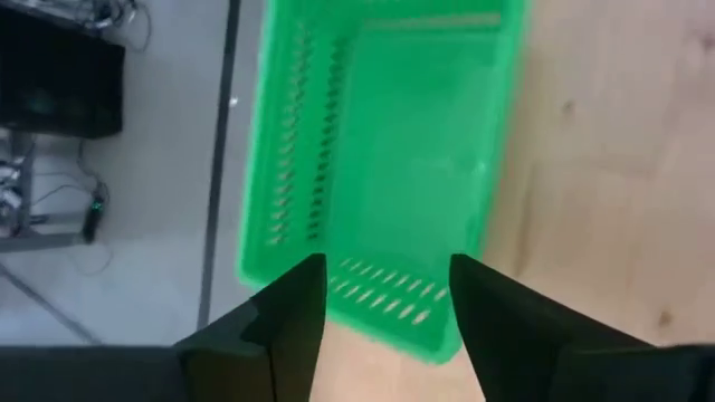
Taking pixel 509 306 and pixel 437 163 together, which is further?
pixel 437 163

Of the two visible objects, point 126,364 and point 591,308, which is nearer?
point 126,364

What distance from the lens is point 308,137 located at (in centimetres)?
20.8

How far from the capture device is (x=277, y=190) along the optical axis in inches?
7.88

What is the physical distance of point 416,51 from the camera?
200 mm

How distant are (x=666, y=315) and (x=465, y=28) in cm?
15.9

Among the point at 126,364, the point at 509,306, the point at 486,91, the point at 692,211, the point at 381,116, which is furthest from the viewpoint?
the point at 381,116

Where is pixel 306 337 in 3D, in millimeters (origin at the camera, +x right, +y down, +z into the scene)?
(-12, 28, 77)

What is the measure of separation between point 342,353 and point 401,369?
0.04 m

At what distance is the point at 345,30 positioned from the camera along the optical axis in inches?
7.87

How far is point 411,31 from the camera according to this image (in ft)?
0.65

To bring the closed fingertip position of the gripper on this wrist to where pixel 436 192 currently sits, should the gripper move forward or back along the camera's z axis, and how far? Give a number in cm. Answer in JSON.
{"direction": "forward", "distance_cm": 8.7}

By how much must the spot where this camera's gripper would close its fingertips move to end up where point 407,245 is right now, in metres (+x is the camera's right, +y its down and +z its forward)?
(0.016, 0.004, 0.096)

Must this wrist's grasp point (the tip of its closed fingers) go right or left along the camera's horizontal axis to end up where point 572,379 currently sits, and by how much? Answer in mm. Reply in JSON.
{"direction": "right", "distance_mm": 22}

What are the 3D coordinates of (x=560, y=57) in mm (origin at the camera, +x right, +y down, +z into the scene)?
(92, -68, 165)

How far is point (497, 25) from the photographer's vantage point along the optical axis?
0.18 m

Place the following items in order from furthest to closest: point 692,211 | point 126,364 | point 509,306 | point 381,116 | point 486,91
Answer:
point 381,116 > point 486,91 > point 692,211 > point 509,306 > point 126,364

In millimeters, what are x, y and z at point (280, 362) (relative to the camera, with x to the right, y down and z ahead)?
(-14, 27, 62)

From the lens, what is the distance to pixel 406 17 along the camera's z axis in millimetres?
186

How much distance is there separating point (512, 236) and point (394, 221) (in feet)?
0.21

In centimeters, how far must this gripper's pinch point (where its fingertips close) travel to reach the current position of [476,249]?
4.5

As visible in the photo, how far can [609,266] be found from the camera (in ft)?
0.52

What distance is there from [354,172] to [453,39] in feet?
0.30

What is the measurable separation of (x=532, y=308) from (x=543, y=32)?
5.99 inches

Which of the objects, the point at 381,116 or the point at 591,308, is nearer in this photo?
the point at 591,308

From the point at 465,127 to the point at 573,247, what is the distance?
0.08 metres

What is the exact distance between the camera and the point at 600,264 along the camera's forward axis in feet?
0.52
